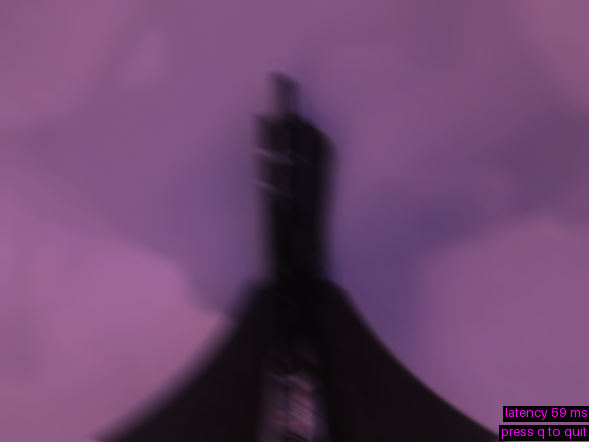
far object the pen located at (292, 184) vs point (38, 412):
Point (38, 412).
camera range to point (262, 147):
10.3 cm.
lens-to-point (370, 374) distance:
7.7 cm.
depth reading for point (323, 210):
11.0 cm.
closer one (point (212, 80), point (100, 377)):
Point (212, 80).
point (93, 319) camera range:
12.3 cm.
